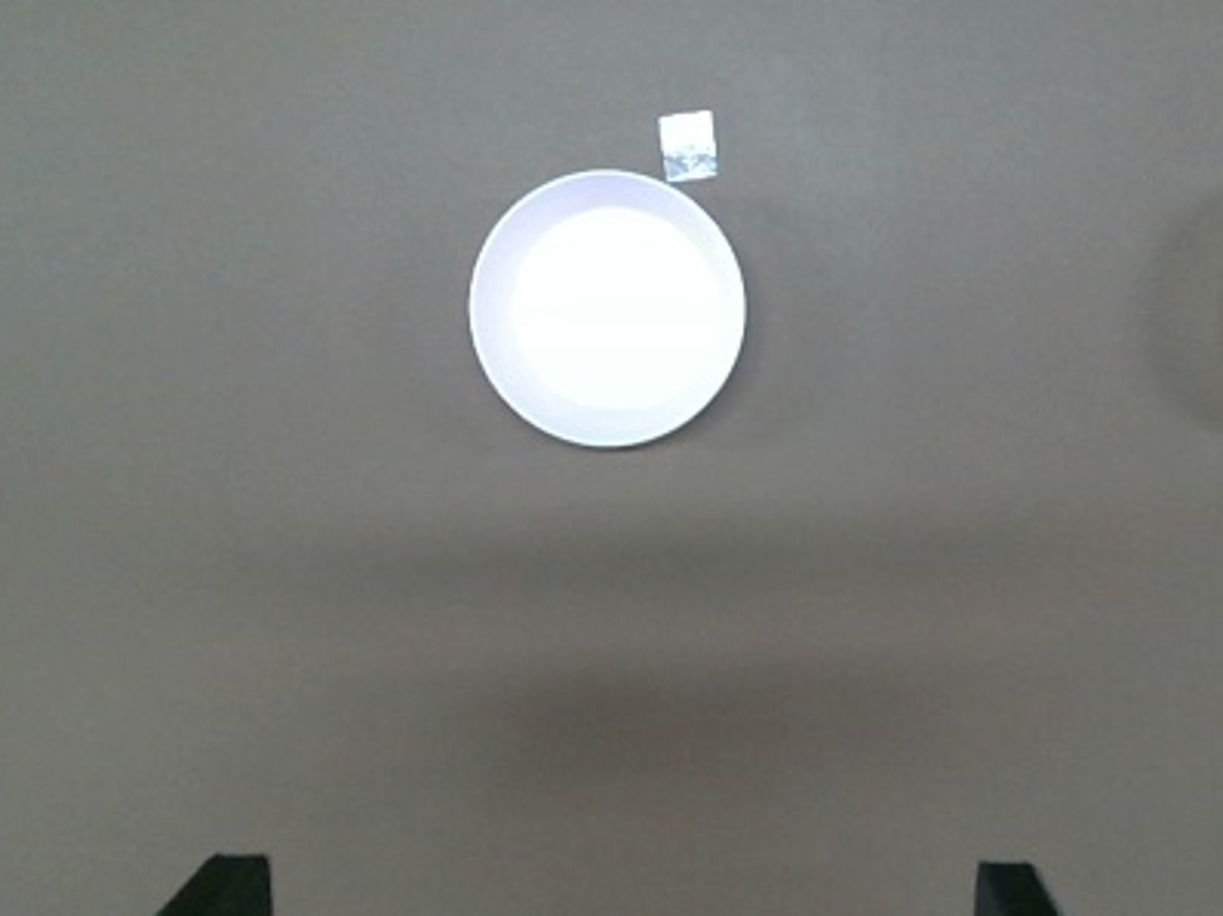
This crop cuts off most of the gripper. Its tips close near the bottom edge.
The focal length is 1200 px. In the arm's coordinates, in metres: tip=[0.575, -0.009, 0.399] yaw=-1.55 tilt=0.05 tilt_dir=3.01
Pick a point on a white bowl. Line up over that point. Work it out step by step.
White bowl: at (609, 311)
Spot straight below the gripper: (690, 443)
Error right in the image ≈ -0.036 m
Error up in the image ≈ 0.064 m
Image right, in the arm's axes = (cos(yaw), sin(yaw)) = (cos(-1.55), sin(-1.55)) = (0.021, -1.000)
Image up, in the arm's axes = (-sin(yaw), cos(yaw)) = (1.000, 0.021)
Move = error right × image right + error up × image up = -0.036 × (0.021, -1.000) + 0.064 × (1.000, 0.021) = (0.063, 0.037) m
New position = tip + move = (0.575, -0.009) + (0.063, 0.037) = (0.638, 0.028) m
Distance to move = √(0.063² + 0.037²) = 0.073 m
Lined up already (within 0.02 m)? 0.073 ≥ 0.02, so no
